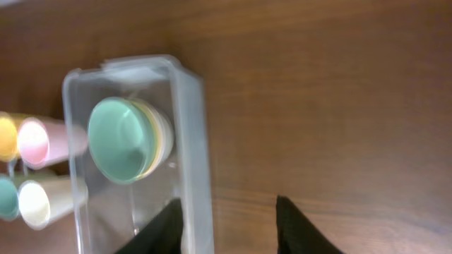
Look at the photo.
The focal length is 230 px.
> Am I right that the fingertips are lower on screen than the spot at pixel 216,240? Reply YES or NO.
NO
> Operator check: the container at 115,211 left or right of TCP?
left
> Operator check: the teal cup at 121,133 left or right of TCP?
left
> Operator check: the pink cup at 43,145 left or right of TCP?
left
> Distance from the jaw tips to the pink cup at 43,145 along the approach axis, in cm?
26.2 centimetres
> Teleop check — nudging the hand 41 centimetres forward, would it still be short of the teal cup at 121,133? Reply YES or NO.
NO
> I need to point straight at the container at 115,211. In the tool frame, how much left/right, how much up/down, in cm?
left by 19.3 centimetres and down by 23.2 centimetres
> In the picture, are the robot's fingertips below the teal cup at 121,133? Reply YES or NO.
YES
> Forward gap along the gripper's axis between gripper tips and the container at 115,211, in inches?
9.0 inches
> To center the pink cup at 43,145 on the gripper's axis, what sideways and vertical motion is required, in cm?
left by 30.8 centimetres and down by 11.8 centimetres
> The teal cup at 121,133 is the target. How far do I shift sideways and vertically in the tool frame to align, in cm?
left by 17.4 centimetres and down by 10.0 centimetres
